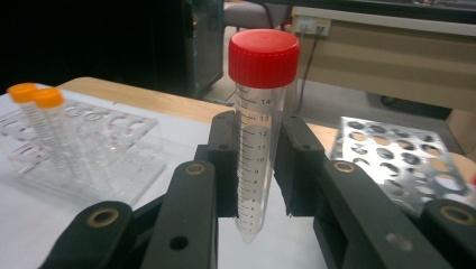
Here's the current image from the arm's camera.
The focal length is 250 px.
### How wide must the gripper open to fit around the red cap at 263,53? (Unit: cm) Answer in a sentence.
To grasp the red cap at 263,53, the gripper must open about 1.9 centimetres.

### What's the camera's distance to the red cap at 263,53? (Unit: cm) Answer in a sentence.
The red cap at 263,53 lies at roughly 6.2 centimetres from the camera.

